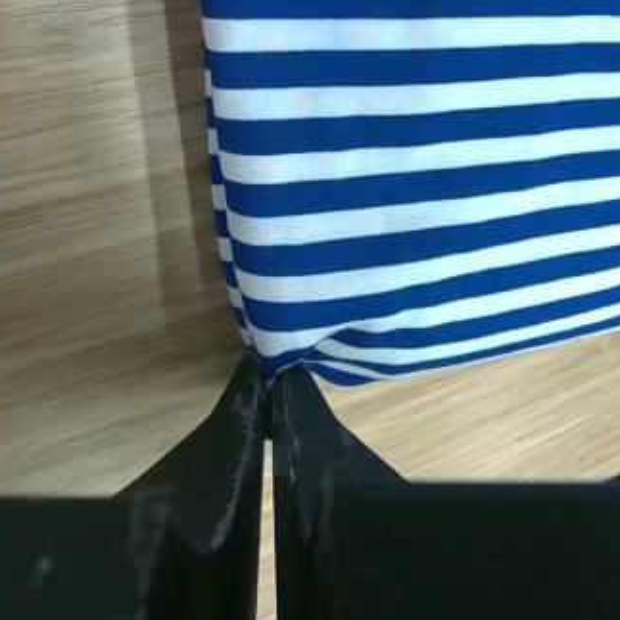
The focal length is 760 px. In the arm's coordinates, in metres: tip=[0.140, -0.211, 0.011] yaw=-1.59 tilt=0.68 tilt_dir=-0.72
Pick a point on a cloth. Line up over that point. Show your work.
Cloth: at (538, 64)
Spot straight below the gripper: (264, 365)
Error right in the picture ≈ 0.053 m
Error up in the picture ≈ 0.058 m
Picture right, in the arm's axes = (cos(yaw), sin(yaw)) = (cos(-1.59), sin(-1.59)) = (-0.019, -1.000)
Picture up, in the arm's axes = (-sin(yaw), cos(yaw)) = (1.000, -0.019)
Move = error right · picture right + error up · picture up = 0.053 · (-0.019, -1.000) + 0.058 · (1.000, -0.019) = (0.057, -0.054) m
New position = tip + move = (0.140, -0.211) + (0.057, -0.054) = (0.197, -0.265) m
Length of the move = √(0.057² + (-0.054)²) = 0.079 m
Lined up before moving (within 0.02 m)? 0.079 ≥ 0.02, so no
